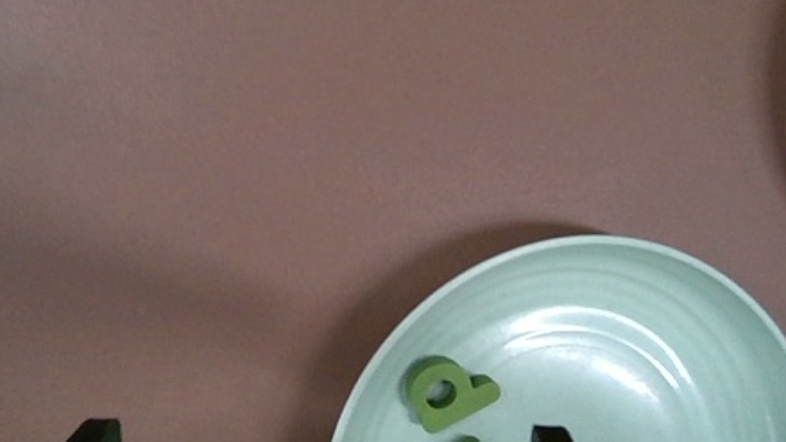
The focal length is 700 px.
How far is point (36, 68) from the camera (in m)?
0.246
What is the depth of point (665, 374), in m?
0.279
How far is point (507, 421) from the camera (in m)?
0.271
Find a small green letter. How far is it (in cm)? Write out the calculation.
Pixel: (443, 394)
Edges: (432, 357), (465, 416)
Span in pixels = sqrt((465 - 432)^2 + (416 - 357)^2) = 68 px
Actual span: about 2.6 cm
Distance from the camera = focal length * actual span / span in pixels = 700 * 2.6 / 68 = 26.8 cm
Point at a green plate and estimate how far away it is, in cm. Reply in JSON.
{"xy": [609, 339], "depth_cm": 27.5}
